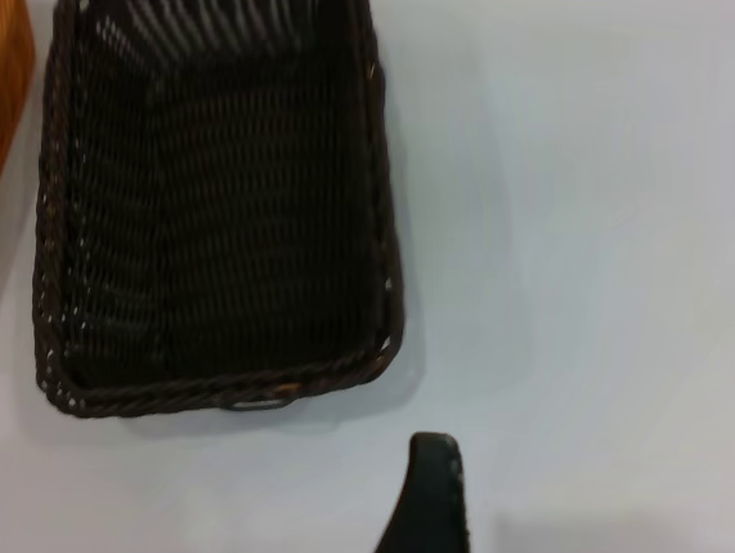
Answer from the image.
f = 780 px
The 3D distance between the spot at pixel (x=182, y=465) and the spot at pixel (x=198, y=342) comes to 0.08m.
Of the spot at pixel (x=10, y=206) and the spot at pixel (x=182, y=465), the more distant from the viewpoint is the spot at pixel (x=10, y=206).
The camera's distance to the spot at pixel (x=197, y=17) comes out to 0.57m.
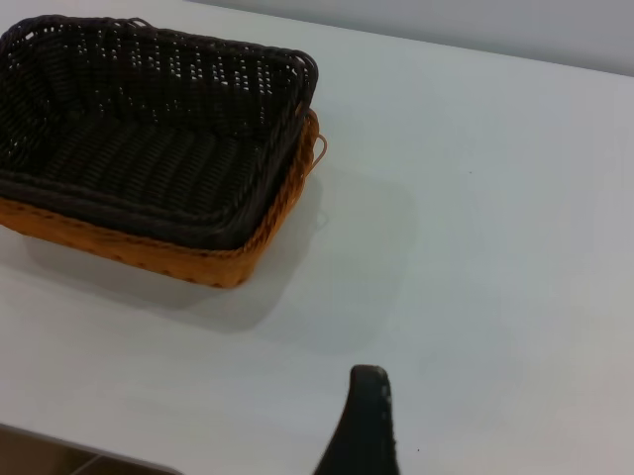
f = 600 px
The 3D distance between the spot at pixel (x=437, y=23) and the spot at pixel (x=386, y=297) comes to 0.43m.
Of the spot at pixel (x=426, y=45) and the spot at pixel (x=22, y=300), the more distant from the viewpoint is the spot at pixel (x=426, y=45).
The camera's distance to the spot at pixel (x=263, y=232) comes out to 0.49m.
